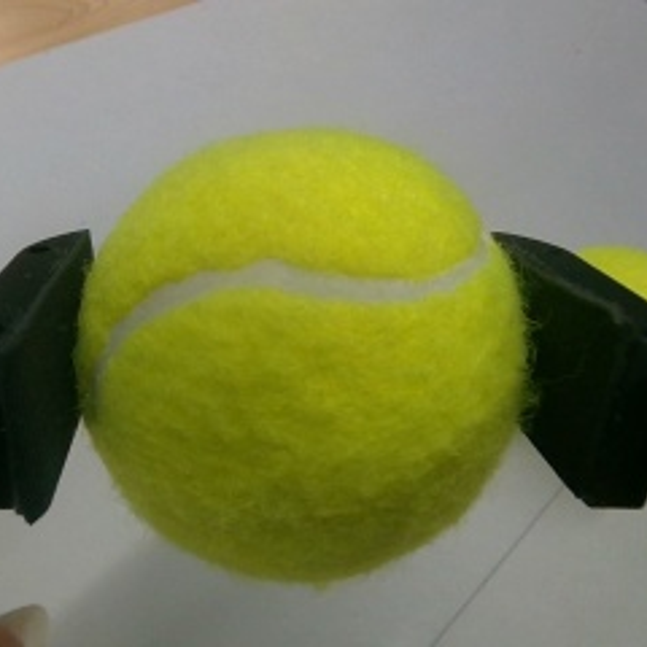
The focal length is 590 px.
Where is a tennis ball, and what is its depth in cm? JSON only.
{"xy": [300, 349], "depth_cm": 7.4}
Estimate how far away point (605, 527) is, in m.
0.201
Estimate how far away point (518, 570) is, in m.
0.188
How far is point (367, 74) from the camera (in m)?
0.318
